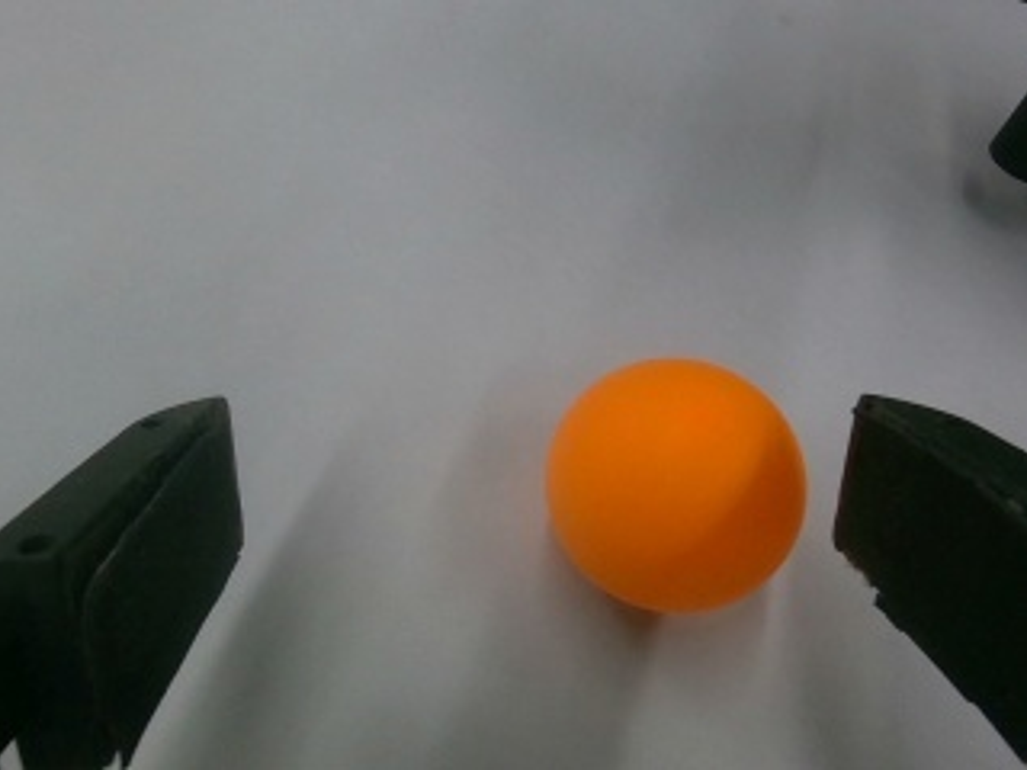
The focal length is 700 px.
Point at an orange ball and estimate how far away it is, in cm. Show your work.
Position in the image: (675, 482)
Edges: (547, 487), (807, 487)
Size in pixels = 807 − 547 = 260 px
Physical size ≈ 3.8 cm
Depth = focal length × physical size / size in pixels = 700 × 3.8 / 260 = 10.2 cm
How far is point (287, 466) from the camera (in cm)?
13.0
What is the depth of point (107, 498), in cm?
6.5
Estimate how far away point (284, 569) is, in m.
0.119
